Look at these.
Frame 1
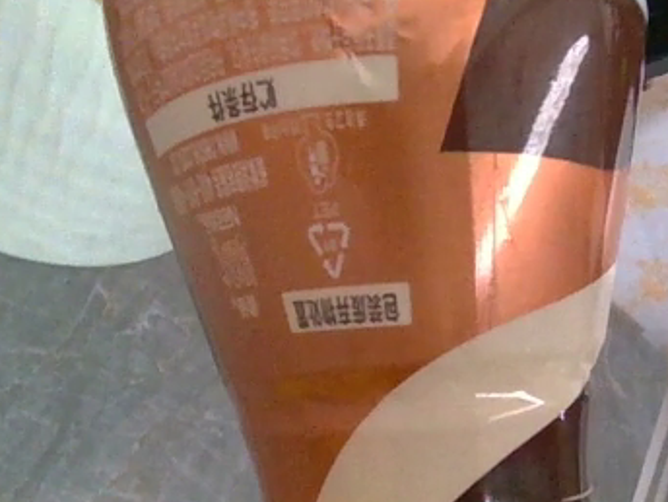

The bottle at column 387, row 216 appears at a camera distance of 62 millimetres.
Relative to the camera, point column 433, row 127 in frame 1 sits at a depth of 61 millimetres.
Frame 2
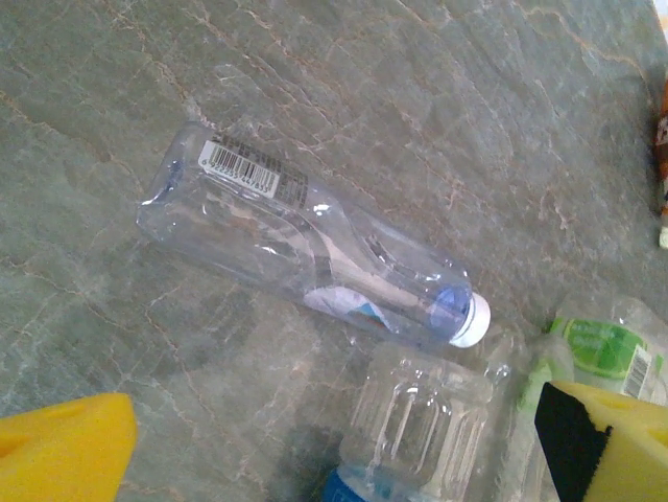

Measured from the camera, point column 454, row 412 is 192 millimetres away.
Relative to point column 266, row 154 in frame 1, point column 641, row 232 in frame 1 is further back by 610 millimetres.
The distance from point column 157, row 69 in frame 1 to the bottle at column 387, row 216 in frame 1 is 25 millimetres.
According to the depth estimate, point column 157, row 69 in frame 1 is 71 millimetres from the camera.
